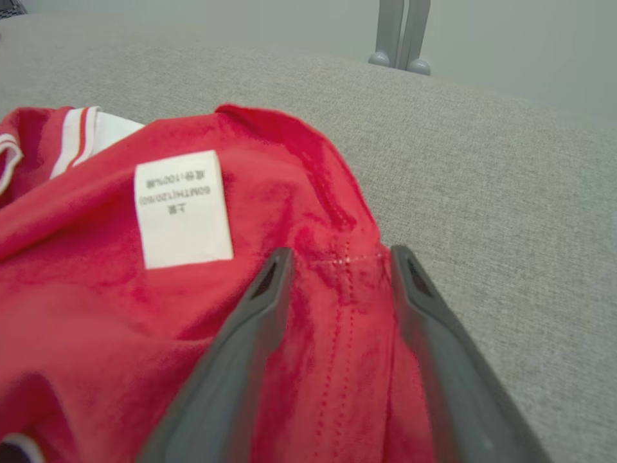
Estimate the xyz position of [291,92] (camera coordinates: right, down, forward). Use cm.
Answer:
(-1.2, -10.1, 23.3)

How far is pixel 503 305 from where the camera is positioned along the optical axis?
0.131 meters

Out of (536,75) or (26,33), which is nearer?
(26,33)

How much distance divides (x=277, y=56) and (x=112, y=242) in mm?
212

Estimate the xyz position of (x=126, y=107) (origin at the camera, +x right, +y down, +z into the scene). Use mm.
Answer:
(-128, -87, 229)

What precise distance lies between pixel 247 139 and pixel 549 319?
16.4 centimetres

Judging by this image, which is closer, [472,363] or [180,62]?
[472,363]

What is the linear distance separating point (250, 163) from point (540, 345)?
14.6 centimetres

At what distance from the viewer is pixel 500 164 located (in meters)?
0.181

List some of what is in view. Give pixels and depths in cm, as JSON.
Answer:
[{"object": "garment", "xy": [79, 302], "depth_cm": 12.3}]

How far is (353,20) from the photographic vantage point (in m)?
0.506

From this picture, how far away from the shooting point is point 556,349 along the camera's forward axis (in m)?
0.119

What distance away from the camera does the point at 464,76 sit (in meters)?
0.490

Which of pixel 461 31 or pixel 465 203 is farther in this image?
pixel 461 31

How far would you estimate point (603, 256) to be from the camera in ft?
0.466

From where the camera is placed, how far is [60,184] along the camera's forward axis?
0.148 metres

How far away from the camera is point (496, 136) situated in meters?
0.199

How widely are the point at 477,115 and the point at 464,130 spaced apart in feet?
0.086
